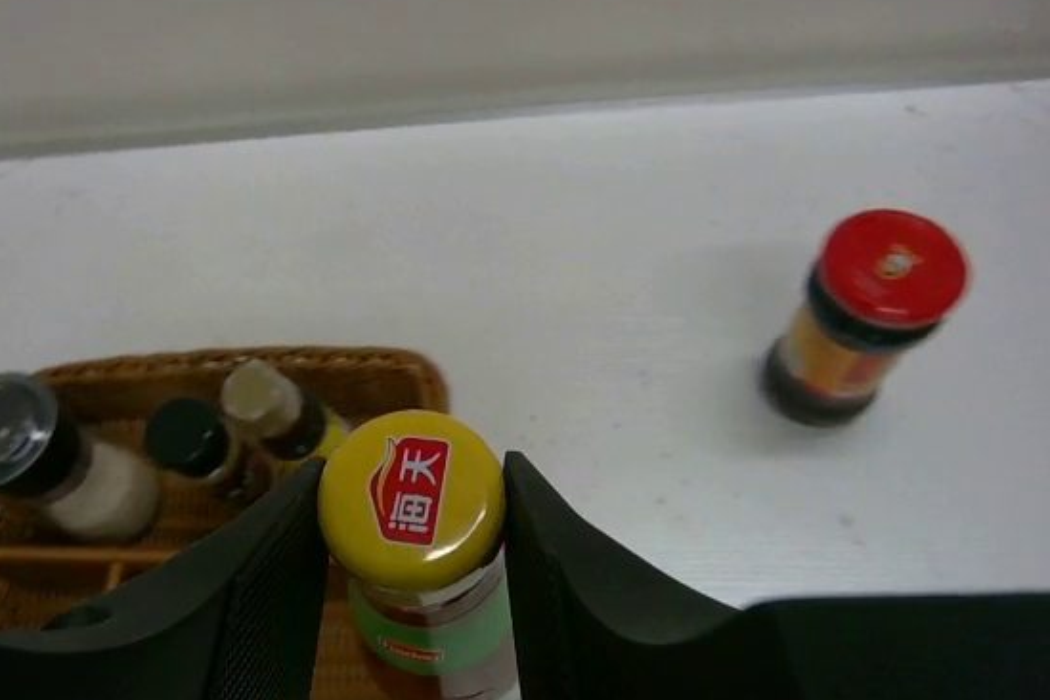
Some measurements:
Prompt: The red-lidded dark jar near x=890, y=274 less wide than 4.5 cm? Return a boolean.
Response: false

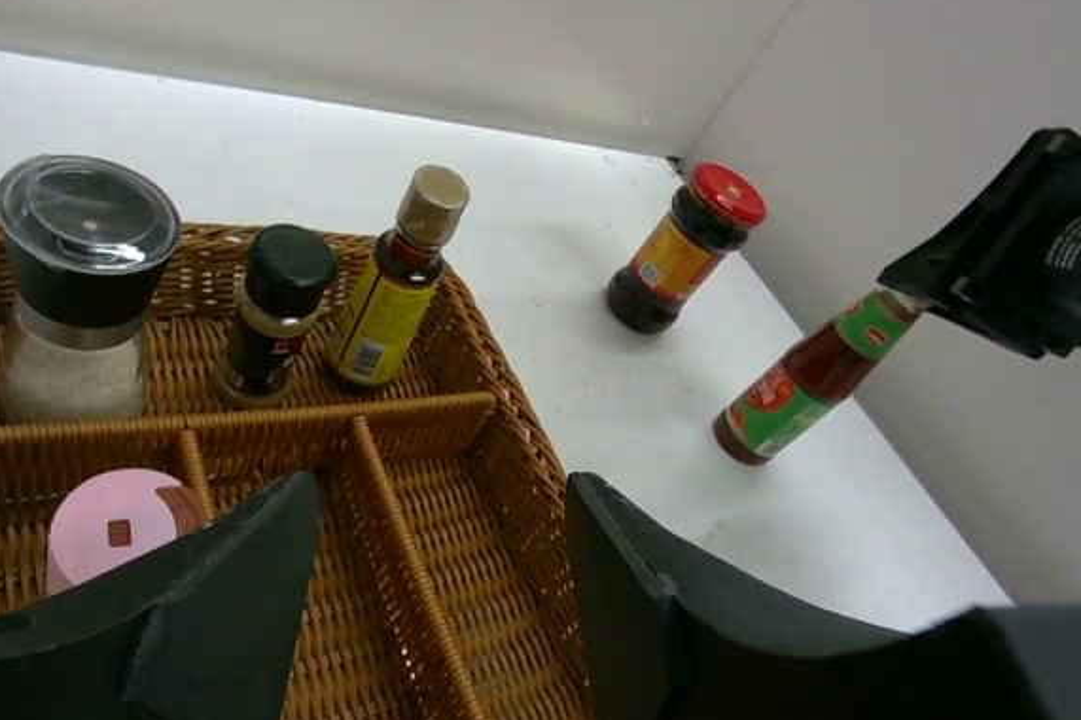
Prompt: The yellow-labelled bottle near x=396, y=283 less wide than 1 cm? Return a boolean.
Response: false

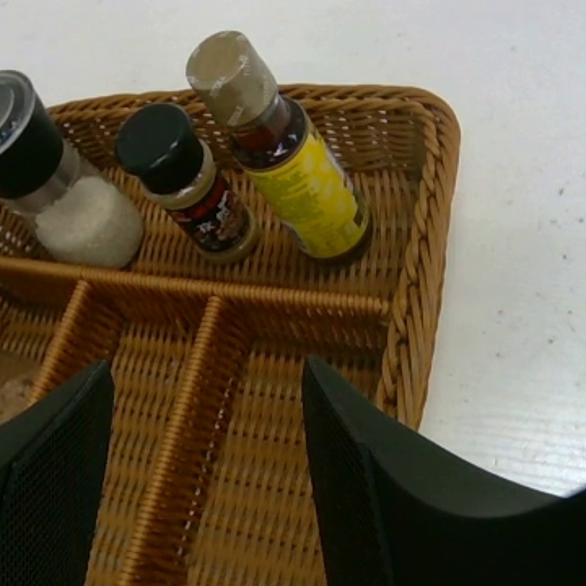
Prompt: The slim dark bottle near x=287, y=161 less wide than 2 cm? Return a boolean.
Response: false

